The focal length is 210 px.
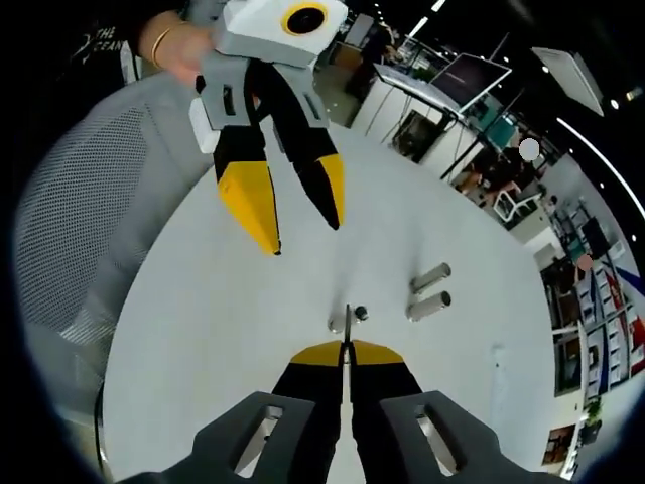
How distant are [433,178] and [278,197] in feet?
1.40

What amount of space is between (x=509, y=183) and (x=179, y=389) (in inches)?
95.98

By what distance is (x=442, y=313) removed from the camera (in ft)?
0.96

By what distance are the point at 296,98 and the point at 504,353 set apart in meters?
0.54

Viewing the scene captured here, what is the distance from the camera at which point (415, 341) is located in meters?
0.25

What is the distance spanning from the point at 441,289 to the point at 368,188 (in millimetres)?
218

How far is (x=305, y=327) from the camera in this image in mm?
212

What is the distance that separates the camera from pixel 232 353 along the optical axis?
0.17 metres

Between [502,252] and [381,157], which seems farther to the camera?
[502,252]

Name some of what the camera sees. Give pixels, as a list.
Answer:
- cotter pin (346, 327)

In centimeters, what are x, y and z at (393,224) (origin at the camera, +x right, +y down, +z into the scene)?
(9.6, -3.5, 34.7)

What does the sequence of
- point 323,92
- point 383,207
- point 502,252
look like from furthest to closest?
1. point 323,92
2. point 502,252
3. point 383,207

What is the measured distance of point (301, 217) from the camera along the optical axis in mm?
282

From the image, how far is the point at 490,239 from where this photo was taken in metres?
0.50

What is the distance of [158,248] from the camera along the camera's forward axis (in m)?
0.18

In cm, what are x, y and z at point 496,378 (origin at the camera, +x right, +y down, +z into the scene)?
(31.3, 26.0, 26.4)

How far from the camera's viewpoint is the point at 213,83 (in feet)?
0.24

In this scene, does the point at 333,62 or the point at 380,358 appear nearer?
the point at 380,358
